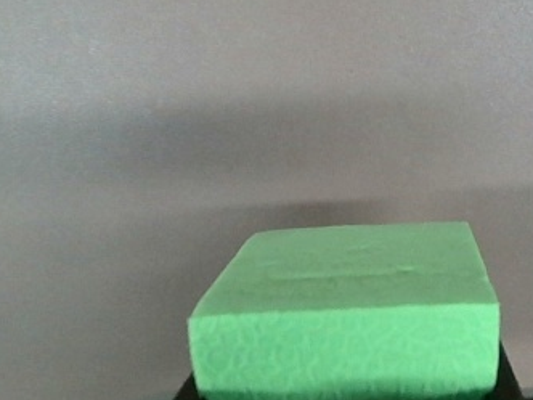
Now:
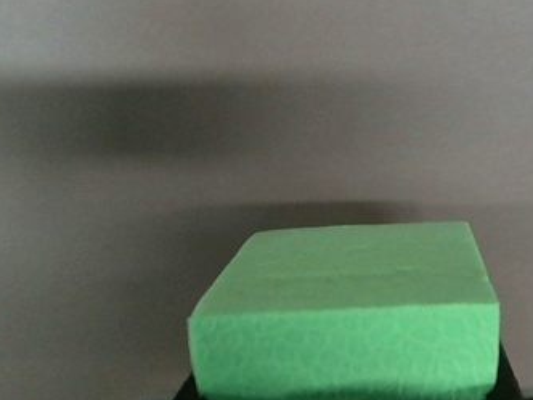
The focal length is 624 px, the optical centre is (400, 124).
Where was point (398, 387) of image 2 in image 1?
moved
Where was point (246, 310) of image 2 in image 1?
moved
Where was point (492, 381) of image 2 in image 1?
on the gripper
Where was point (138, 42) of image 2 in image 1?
out of view
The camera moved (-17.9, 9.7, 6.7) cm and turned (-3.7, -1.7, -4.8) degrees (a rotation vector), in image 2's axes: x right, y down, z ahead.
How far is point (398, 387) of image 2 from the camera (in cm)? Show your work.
In image 1: it moved, so can't triangulate
Depth ≈ 12.1 cm
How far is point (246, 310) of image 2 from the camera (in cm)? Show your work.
In image 1: it moved, so can't triangulate
Depth ≈ 12.0 cm
